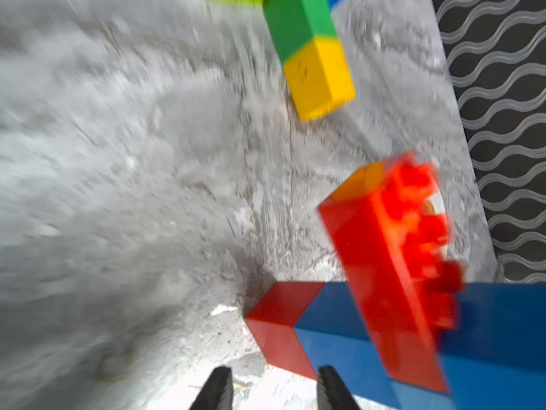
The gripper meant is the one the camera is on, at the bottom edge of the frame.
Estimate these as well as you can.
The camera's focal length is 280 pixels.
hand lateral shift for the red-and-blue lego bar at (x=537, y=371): right 6 centimetres
